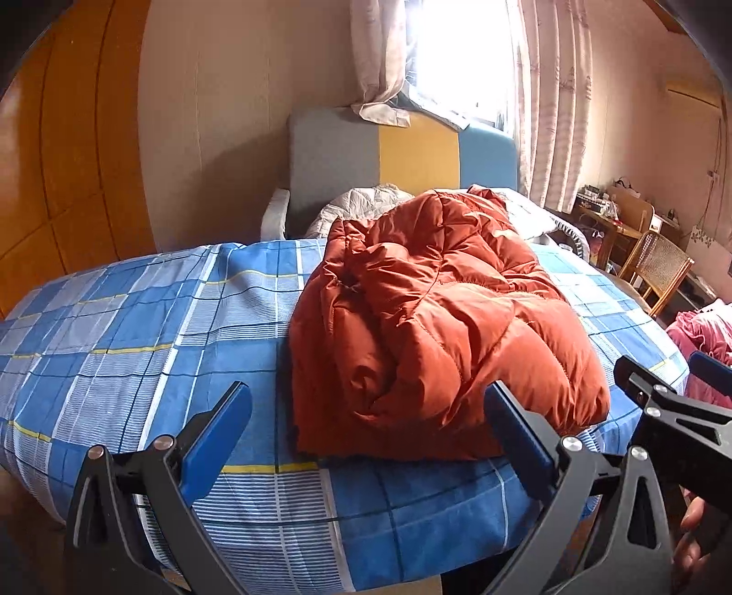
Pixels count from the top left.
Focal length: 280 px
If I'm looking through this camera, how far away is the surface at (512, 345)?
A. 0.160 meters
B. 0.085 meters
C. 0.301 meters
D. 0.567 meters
A
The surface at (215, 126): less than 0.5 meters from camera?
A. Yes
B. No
B
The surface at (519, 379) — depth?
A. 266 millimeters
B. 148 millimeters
B
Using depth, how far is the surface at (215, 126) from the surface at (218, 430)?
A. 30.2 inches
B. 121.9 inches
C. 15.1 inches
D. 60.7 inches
D
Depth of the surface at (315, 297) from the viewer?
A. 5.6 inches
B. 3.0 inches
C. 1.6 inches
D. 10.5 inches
D
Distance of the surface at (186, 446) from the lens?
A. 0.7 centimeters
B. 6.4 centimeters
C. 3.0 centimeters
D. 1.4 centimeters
B
